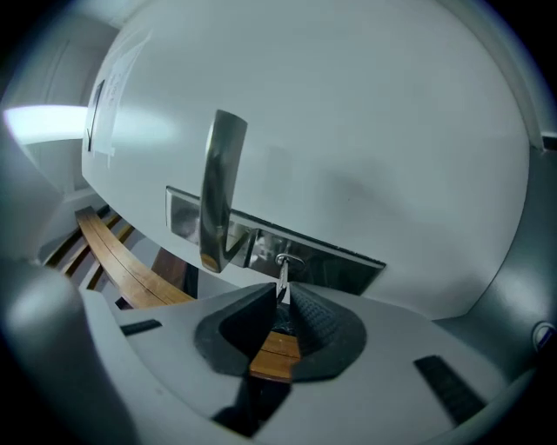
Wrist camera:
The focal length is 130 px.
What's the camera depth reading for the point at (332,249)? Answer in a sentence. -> I'd estimate 149 mm.
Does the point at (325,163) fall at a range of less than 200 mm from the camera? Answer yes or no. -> yes
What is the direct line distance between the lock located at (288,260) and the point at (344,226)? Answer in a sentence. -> It comes to 77 mm.
